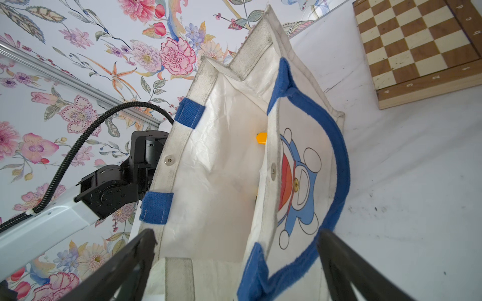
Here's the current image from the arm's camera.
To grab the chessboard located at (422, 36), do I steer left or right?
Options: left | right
right
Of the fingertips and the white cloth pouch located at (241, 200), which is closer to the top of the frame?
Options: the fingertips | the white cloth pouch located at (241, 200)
the white cloth pouch located at (241, 200)
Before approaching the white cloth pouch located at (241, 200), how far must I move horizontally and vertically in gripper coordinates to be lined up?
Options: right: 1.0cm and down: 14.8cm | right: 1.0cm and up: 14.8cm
right: 1.0cm and down: 14.8cm
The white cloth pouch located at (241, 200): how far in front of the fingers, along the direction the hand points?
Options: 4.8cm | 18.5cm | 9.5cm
18.5cm
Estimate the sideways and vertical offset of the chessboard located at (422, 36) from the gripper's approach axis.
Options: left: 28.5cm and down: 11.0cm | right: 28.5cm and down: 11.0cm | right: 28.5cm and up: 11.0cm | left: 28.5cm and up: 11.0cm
right: 28.5cm and up: 11.0cm
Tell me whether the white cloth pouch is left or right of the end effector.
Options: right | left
right
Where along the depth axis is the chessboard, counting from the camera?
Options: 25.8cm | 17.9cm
25.8cm
